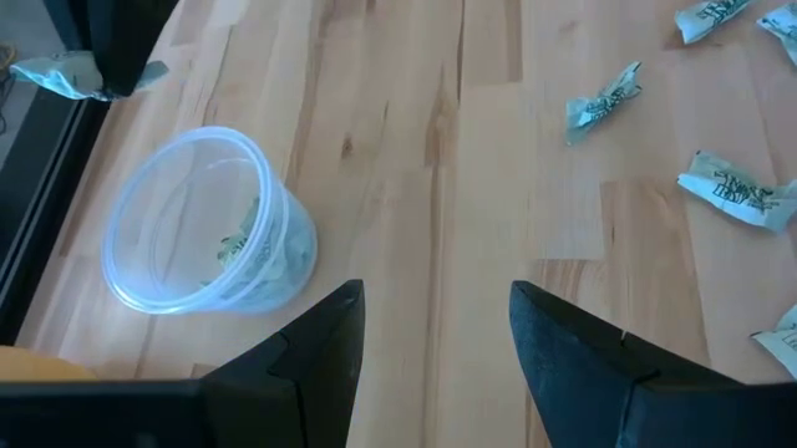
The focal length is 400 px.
Q1. Which half, bottom or top, does the green-and-white Stevia sachet near (706, 24) occupy after the frame is given a three-quarter turn anticlockwise?
A1. Bottom

Q2. If I add a logo on one half, which half keeps it off the paper near (760, 204), left or right?
A2. Left

Q3. Is a rightward sweep from the image centre the one that risks meeting the green-and-white Stevia sachet near (706, 24)?
A3. Yes

